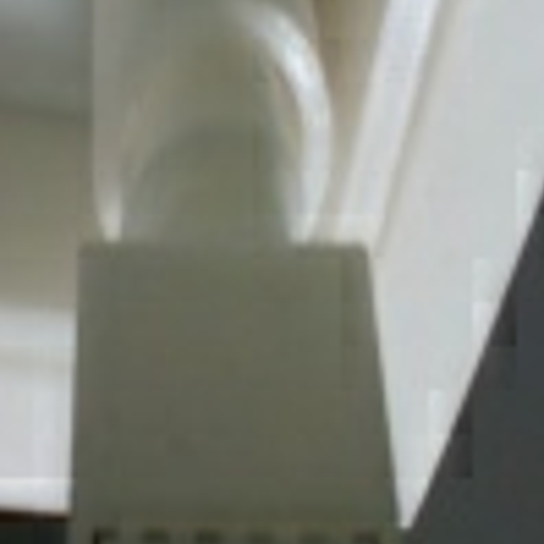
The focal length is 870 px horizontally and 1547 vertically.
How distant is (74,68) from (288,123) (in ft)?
0.148

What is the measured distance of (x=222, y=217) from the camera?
0.283 feet

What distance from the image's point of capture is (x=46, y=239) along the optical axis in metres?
0.125

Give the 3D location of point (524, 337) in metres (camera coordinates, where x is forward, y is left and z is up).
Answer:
(0.186, -0.051, -0.007)

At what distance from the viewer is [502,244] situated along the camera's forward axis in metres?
0.128

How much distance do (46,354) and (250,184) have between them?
4.8 cm

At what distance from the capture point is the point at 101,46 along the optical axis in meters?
0.111

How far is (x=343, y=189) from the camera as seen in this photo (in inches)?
4.77

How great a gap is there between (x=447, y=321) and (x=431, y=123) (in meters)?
0.023

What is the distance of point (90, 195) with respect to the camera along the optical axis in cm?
13.0

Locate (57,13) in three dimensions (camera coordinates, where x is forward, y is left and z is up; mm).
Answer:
(128, 32, 22)

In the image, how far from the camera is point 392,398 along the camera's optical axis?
139mm

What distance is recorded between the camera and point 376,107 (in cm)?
11.5

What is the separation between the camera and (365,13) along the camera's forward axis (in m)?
0.115

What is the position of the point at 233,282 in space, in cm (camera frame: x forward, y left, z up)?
(7.9, 0.4, -0.1)

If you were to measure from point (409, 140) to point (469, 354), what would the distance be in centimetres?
2.8
